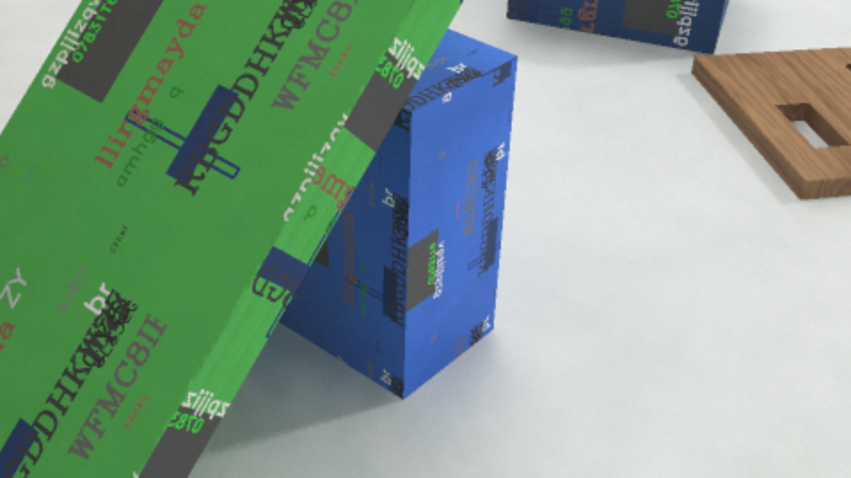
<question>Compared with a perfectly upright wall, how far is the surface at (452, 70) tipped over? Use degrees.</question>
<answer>roughly 90°</answer>
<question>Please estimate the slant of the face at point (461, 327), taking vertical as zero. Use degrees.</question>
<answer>roughly 0°</answer>
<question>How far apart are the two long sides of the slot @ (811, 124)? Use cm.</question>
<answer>roughly 1.7 centimeters</answer>
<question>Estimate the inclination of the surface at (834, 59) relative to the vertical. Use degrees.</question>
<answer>roughly 90°</answer>
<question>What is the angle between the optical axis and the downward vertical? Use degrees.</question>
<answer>roughly 54°</answer>
